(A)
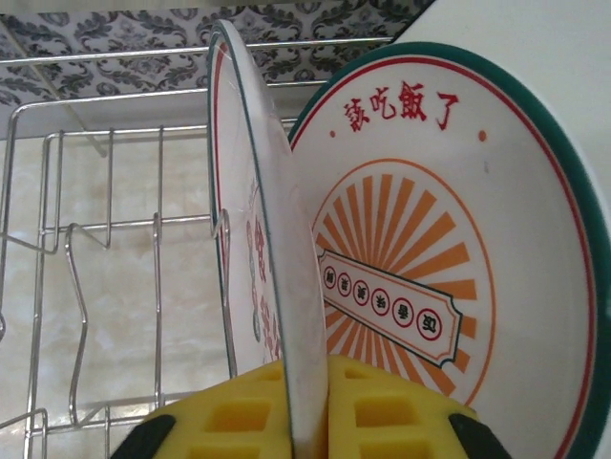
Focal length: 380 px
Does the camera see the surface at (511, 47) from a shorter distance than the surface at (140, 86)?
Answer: yes
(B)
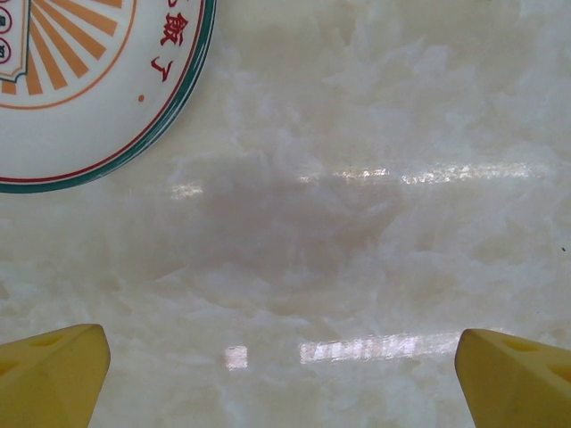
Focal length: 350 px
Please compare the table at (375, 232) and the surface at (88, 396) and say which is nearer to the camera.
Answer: surface at (88, 396)
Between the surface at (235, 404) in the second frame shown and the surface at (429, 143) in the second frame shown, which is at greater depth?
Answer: surface at (235, 404) in the second frame shown
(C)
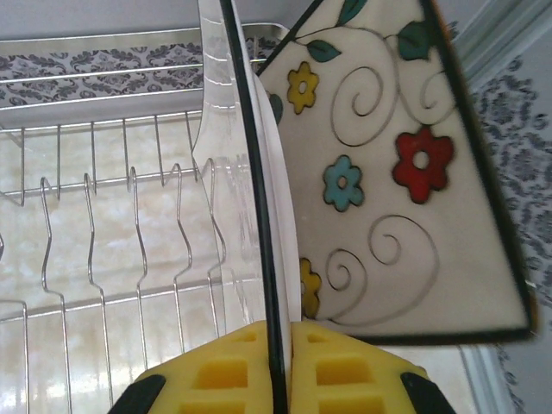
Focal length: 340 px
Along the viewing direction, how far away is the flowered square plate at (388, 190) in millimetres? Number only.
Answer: 182
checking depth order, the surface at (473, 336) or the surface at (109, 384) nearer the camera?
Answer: surface at (473, 336)
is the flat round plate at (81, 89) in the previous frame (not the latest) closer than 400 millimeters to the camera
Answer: yes
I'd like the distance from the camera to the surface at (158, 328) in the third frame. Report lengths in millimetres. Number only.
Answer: 308
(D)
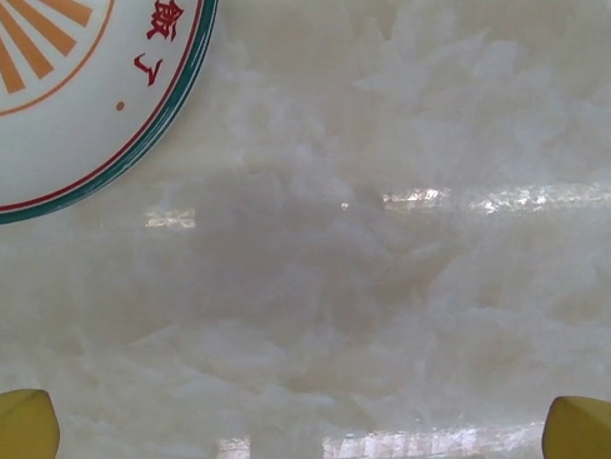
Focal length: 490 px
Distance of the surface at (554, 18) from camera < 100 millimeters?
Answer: no
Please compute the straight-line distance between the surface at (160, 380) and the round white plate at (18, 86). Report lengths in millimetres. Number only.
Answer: 140
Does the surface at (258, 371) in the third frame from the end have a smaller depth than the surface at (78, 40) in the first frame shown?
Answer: no
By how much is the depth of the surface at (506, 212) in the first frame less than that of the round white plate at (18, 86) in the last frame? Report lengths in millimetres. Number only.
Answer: 90
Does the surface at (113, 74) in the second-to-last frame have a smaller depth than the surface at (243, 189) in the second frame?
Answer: no
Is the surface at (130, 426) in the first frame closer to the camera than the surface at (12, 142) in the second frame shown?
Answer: no
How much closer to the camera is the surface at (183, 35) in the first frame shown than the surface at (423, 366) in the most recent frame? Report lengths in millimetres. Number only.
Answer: 39
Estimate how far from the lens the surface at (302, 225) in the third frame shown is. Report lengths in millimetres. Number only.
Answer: 244
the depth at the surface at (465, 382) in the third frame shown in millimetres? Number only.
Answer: 328
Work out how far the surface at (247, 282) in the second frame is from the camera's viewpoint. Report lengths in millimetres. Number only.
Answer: 215
